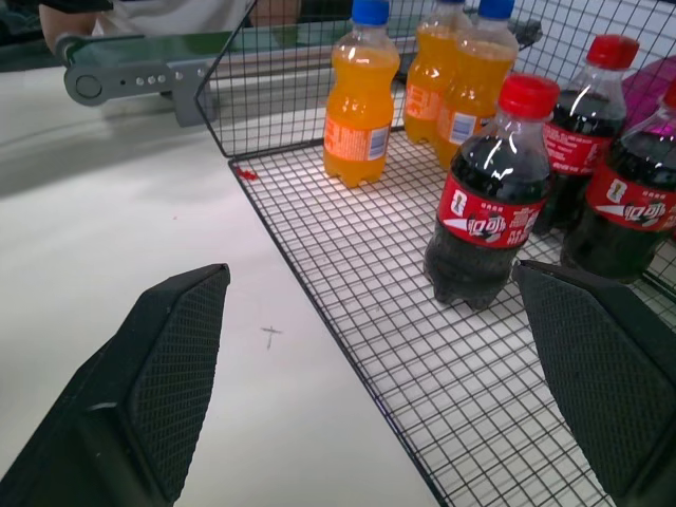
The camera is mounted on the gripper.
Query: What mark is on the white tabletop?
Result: There is a small, dark, cross-like mark drawn on it.
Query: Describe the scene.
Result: A black wire mesh basket on a white table holds bottles of orange drink and dark cola. Two black gripper fingers reach in from the bottom of the view. Part of a person and a grey device can be seen in the background.
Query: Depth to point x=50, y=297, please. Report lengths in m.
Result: 0.285 m.
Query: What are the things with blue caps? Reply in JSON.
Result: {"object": "bottles of orange drink"}
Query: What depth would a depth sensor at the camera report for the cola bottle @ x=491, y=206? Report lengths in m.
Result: 0.248 m.
